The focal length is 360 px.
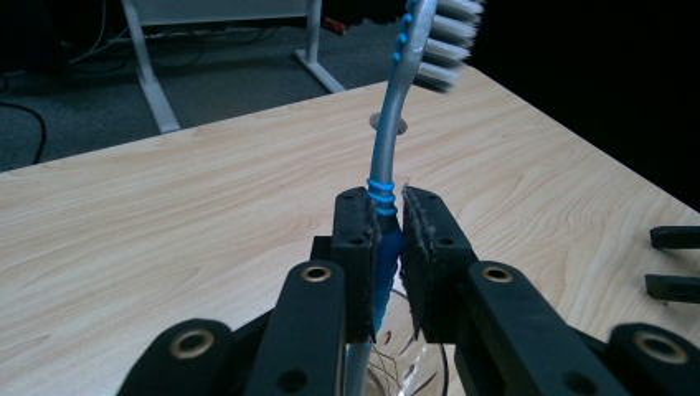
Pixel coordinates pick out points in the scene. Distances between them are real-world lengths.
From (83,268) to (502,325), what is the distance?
31.2 centimetres

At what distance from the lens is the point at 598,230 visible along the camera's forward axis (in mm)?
386

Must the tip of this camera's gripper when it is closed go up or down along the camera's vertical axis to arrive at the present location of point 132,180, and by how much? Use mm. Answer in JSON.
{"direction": "up", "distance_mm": 24}

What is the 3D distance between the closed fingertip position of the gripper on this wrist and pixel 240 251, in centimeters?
21.5

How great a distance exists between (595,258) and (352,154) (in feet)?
0.89

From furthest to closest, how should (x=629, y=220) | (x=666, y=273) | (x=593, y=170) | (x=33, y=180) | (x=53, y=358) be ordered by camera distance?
(x=593, y=170) > (x=629, y=220) > (x=666, y=273) > (x=33, y=180) > (x=53, y=358)

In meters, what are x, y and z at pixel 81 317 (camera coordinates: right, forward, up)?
(-0.185, 0.245, -0.082)

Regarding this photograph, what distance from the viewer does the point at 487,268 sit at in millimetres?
73

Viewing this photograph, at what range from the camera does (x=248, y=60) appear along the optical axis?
1.79m

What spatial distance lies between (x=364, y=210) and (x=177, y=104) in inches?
62.73

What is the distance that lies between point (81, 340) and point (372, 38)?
2.29 meters

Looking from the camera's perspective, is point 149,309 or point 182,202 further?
point 182,202

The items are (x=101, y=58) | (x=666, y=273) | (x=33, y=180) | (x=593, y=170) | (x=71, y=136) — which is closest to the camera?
(x=33, y=180)

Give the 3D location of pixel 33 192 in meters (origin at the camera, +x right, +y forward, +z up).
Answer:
(-0.273, 0.307, 0.005)

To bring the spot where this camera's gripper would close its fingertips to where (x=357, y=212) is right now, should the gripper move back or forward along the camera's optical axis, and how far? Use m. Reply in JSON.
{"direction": "back", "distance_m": 0.020}

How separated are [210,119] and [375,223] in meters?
1.49

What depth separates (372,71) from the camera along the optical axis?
1.94 meters

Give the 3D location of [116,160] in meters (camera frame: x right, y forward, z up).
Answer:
(-0.227, 0.345, 0.037)

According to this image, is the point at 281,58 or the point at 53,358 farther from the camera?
the point at 281,58

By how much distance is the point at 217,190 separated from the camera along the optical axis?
1.116 ft

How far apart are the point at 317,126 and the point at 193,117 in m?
1.18

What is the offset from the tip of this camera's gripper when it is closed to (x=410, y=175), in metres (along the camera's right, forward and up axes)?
(0.057, 0.284, 0.033)

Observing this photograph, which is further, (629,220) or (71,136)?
(71,136)

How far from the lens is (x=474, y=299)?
68 millimetres

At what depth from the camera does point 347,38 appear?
2160 millimetres

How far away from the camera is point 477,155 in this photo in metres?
0.44

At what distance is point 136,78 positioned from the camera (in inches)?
60.56
